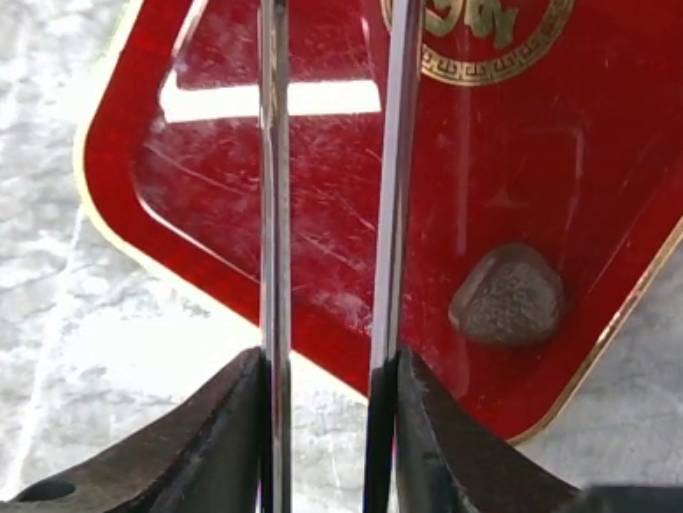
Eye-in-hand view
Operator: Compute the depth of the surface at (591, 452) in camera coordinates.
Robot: approximately 20.9 cm
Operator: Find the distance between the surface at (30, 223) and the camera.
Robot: approximately 25.2 cm
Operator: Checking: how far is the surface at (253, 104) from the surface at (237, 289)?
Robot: approximately 5.9 cm
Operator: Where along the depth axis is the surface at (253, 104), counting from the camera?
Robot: approximately 22.1 cm
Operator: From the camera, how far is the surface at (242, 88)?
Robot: approximately 22.2 cm
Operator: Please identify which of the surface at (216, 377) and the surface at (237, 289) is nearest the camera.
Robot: the surface at (216, 377)
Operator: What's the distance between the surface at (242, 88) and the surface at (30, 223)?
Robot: approximately 9.7 cm
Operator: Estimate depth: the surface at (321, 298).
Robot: approximately 22.3 cm
